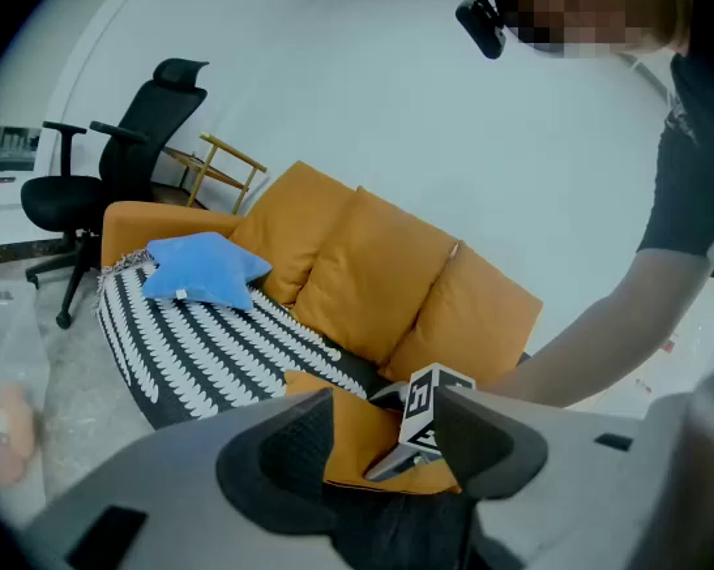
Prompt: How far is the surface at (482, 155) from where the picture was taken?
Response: 585 mm

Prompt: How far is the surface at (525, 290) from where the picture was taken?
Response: 546 mm

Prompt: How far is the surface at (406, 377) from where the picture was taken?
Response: 537 mm

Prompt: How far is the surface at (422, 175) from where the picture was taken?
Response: 670 mm

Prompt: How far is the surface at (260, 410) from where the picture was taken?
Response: 62 mm

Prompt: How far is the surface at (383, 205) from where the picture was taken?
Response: 626 mm

